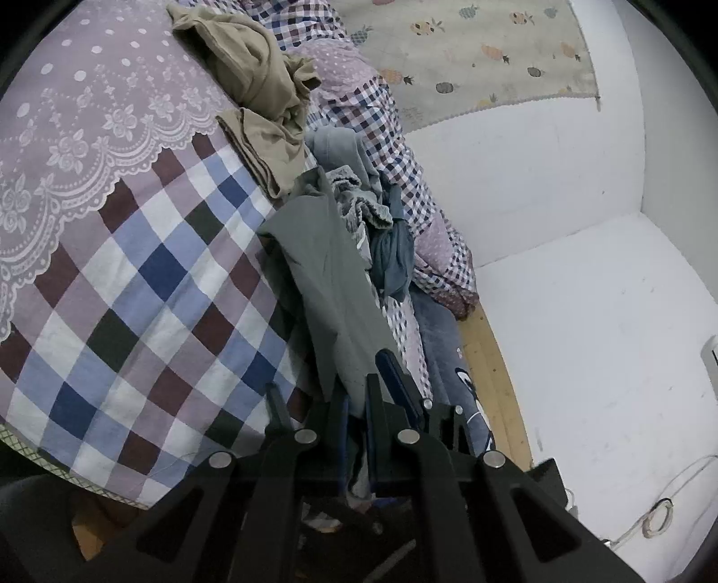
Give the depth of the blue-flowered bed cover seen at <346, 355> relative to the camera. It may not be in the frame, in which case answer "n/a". n/a
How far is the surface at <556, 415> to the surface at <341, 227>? 139.7 centimeters
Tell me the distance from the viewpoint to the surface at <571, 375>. 110.4 centimeters
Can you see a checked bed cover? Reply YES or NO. YES
